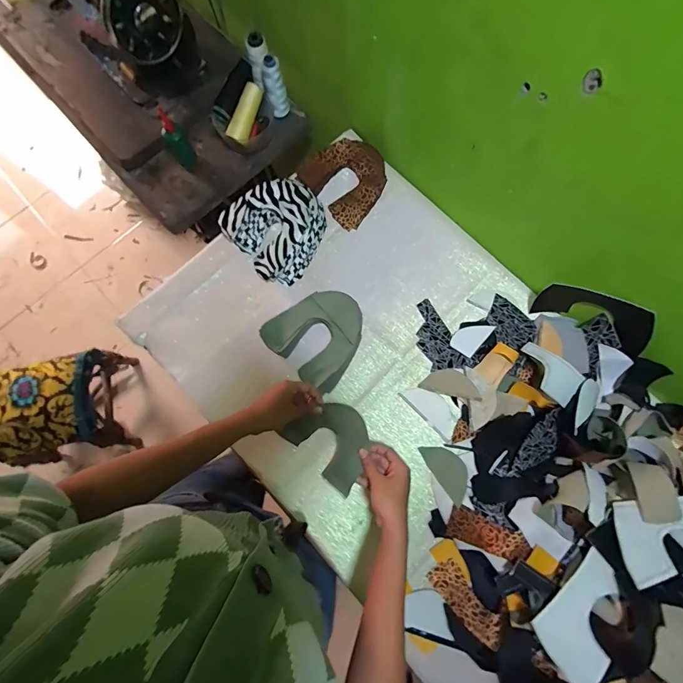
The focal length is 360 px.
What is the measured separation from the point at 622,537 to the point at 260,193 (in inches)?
30.72

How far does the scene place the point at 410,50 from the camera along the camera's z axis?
1.735 ft

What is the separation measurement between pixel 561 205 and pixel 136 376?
1.481 meters

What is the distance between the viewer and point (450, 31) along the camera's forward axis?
0.468 meters

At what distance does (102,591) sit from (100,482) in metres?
0.248

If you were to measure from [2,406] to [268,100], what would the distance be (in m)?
1.077

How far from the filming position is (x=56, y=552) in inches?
8.04

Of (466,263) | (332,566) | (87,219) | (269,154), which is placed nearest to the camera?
(332,566)

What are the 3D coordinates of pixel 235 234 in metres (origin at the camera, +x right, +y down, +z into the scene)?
(-0.200, -0.202, 0.677)

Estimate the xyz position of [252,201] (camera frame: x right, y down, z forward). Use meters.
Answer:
(-0.164, -0.258, 0.665)

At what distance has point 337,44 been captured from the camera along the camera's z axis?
0.626 meters

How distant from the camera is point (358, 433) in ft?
1.799

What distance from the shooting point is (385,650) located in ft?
1.254

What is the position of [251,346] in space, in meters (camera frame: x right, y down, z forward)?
(-0.170, 0.009, 0.678)

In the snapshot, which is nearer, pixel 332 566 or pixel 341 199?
pixel 332 566

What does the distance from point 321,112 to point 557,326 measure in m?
0.648

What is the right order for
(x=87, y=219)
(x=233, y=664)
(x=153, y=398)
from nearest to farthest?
(x=233, y=664)
(x=153, y=398)
(x=87, y=219)

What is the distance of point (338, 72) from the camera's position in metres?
0.667

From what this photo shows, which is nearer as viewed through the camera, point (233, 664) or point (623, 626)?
point (233, 664)

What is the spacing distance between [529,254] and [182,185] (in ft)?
2.230

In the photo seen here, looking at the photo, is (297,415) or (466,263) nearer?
(297,415)

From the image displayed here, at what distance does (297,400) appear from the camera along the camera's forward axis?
0.561m

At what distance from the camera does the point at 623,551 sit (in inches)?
19.03
